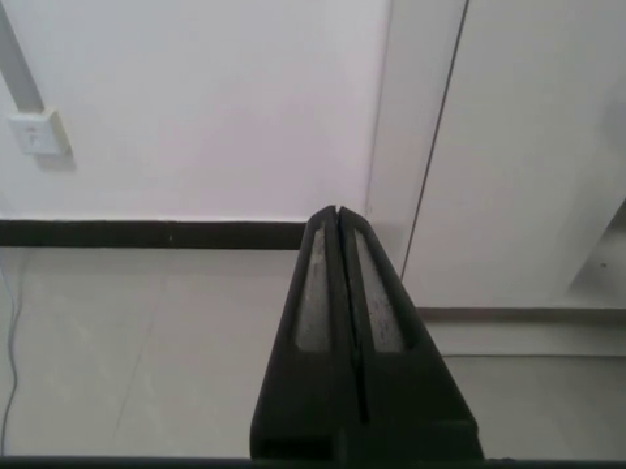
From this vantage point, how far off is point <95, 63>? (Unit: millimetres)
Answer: The camera is 567 mm from point <95, 63>.
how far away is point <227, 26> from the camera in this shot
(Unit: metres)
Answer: Roughly 0.545 m from the viewpoint.
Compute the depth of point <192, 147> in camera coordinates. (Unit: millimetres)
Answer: 653 mm from the camera.
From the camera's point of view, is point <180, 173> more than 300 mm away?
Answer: Yes.
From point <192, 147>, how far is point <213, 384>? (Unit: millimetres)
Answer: ~356 mm
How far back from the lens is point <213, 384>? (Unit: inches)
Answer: That's 23.3 in.
